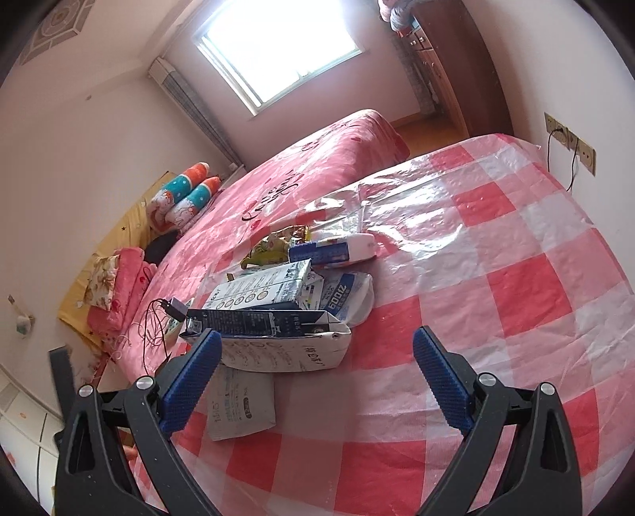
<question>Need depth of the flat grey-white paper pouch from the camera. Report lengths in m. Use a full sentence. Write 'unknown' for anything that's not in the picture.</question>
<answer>From the lens, the flat grey-white paper pouch is about 0.181 meters away.</answer>
